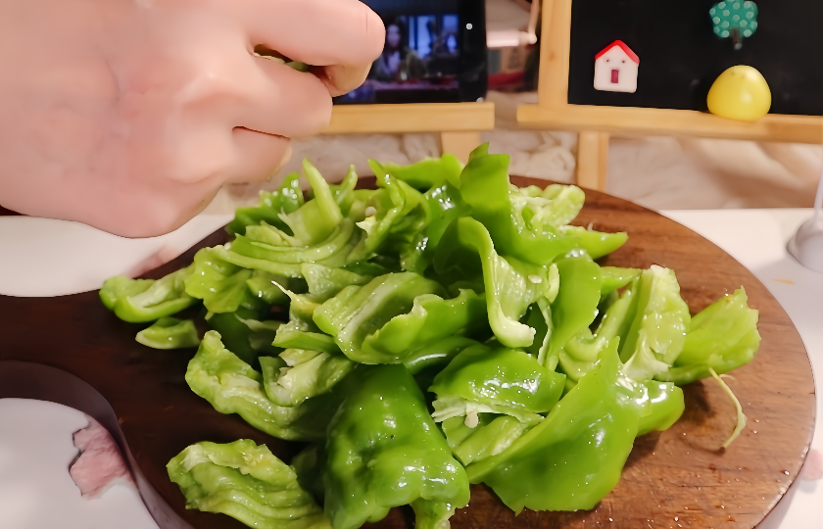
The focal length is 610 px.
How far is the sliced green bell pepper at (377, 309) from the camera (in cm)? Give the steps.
Opposite edges: (312, 318), (443, 291)
Real size ≈ 4.7 cm
Apparent size = √((443 − 312)² + (318 − 291)²) = 134 px
Distance = focal length × real size / apparent size = 610 × 4.7 / 134 = 21.4 cm
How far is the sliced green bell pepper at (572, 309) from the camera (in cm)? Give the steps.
Opposite edges: (569, 252), (554, 370)
Real size ≈ 4.3 cm
Apparent size = √((569 − 554)² + (370 − 252)²) = 119 px
Distance = focal length × real size / apparent size = 610 × 4.3 / 119 = 22.0 cm
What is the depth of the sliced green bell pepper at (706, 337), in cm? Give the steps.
Opposite edges: (654, 378), (758, 315)
Real size ≈ 4.7 cm
Apparent size = √((758 − 654)² + (378 − 315)²) = 122 px
Distance = focal length × real size / apparent size = 610 × 4.7 / 122 = 23.5 cm
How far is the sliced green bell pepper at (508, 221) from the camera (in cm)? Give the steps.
Opposite edges: (470, 153), (552, 260)
Real size ≈ 4.8 cm
Apparent size = √((552 − 470)² + (260 − 153)²) = 135 px
Distance = focal length × real size / apparent size = 610 × 4.8 / 135 = 21.7 cm
